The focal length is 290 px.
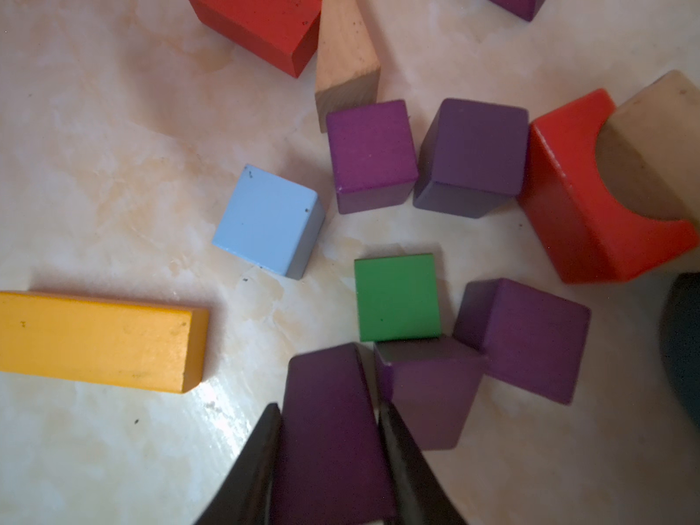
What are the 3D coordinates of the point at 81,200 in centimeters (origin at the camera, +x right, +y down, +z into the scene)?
(-12.9, -2.8, 12.9)

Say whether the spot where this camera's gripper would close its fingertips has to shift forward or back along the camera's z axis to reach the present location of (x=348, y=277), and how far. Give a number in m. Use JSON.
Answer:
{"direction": "forward", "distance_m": 0.032}

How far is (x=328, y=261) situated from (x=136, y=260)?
88 millimetres

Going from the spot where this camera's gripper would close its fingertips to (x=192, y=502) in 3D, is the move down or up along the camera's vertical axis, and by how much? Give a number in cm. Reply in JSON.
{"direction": "down", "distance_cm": 4.3}

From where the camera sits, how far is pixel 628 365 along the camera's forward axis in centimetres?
12.7

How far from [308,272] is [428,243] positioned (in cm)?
5.3

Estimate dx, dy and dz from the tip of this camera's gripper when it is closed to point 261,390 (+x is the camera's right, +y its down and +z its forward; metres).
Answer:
(-0.030, 0.003, 0.026)

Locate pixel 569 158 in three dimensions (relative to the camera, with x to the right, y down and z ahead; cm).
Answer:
(7.4, -3.3, 10.6)

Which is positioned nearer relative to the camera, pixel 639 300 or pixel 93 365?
pixel 93 365

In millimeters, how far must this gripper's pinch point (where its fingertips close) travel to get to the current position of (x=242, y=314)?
56

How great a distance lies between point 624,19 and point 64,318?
273 mm

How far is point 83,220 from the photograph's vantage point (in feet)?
0.419

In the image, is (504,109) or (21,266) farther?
(21,266)

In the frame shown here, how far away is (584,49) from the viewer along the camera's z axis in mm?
141

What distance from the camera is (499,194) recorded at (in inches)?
4.06

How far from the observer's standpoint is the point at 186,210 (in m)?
0.129

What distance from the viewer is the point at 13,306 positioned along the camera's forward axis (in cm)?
10.9

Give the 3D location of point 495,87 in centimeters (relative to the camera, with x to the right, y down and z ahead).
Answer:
(6.6, -7.5, 13.8)

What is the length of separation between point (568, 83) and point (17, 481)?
0.290 m

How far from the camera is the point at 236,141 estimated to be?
0.133m

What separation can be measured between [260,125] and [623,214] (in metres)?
0.143

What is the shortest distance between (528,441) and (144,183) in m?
0.194

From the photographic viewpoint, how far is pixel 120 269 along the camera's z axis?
0.126m

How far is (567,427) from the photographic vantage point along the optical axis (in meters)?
0.124

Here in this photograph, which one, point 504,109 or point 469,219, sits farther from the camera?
point 469,219
